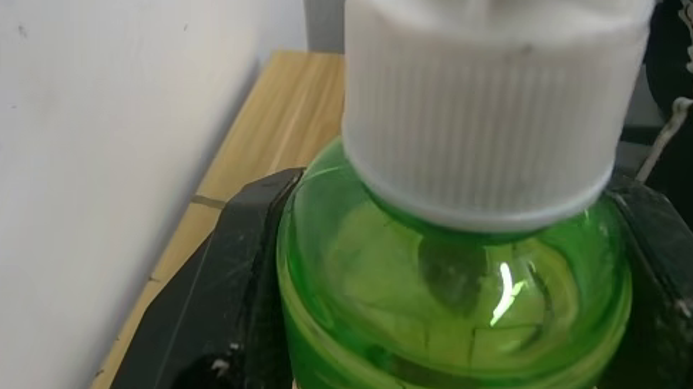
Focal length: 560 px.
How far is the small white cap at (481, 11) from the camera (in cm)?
5.6
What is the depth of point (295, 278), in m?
0.064
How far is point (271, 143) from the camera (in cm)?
45.8
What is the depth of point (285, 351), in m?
0.070
